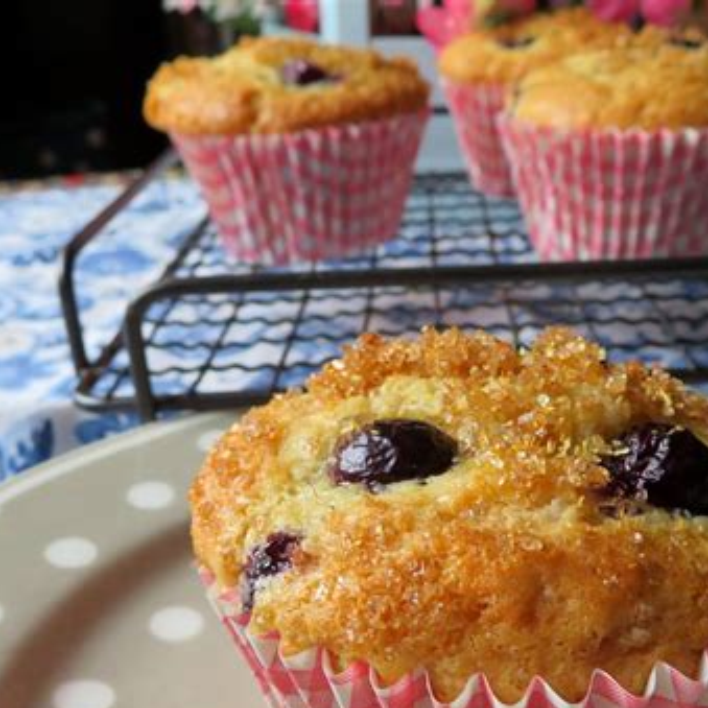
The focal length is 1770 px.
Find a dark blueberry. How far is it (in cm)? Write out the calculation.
Location: (391, 454)
Edge pixels: (331, 462), (454, 443)
Size in the image = √((454 − 331)² + (462 − 443)²) = 124 px
True size ≈ 1.4 cm
Distance = focal length × true size / size in the image = 1770 × 1.4 / 124 = 20.0 cm
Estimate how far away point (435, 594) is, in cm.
18.9
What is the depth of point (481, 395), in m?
0.21
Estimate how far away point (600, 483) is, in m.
0.20
